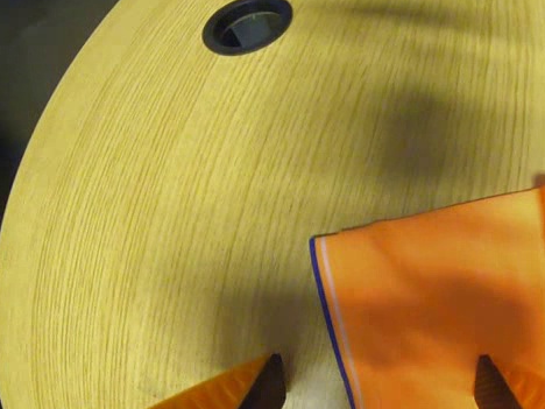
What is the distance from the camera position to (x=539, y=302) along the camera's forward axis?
0.439ft

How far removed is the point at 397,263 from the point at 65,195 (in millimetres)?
222

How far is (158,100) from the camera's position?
22.6cm

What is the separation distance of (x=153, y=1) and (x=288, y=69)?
0.172m

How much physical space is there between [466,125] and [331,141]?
0.228 feet

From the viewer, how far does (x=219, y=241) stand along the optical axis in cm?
18.9

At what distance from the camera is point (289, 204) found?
0.182m

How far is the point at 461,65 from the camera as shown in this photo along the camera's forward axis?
171 mm

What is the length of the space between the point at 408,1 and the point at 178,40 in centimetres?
15.7

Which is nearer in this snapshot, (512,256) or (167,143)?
(512,256)

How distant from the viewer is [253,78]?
0.208 meters

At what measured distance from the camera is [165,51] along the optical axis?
23.7 centimetres

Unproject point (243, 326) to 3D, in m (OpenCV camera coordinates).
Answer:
(-0.017, 0.068, 0.176)

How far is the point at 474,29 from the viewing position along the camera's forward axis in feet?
0.569

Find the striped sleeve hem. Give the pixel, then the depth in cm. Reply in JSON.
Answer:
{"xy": [346, 372], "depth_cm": 15.5}

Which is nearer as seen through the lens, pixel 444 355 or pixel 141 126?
pixel 444 355

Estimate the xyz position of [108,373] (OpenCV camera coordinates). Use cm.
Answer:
(-11.1, 11.4, 19.6)
